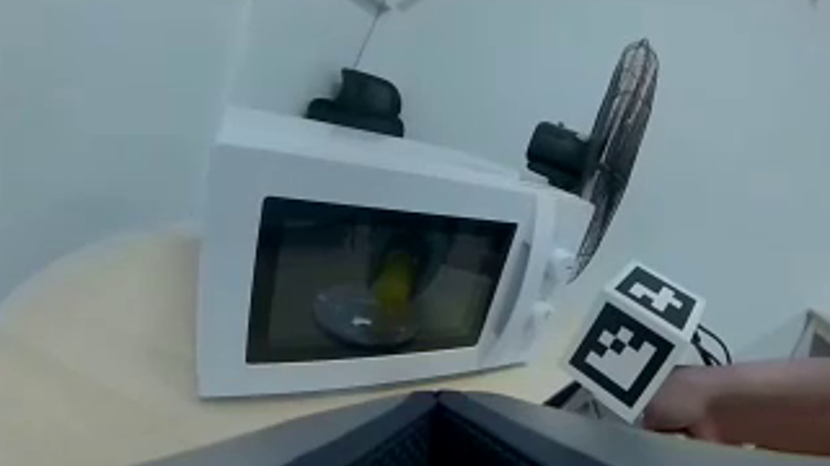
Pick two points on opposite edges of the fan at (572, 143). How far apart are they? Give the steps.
True span ≈ 31.5 cm
Edge pixels: (535, 128), (631, 167)
Span in pixels = √((631 − 535)² + (167 − 128)²) = 104 px
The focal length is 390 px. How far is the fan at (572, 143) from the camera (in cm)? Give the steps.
Depth = focal length × true span / span in pixels = 390 × 31.5 / 104 = 118.1 cm
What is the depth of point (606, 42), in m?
1.47
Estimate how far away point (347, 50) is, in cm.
157.8
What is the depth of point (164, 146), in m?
1.05
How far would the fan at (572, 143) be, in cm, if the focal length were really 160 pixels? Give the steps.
Depth = focal length × true span / span in pixels = 160 × 31.5 / 104 = 48.5 cm
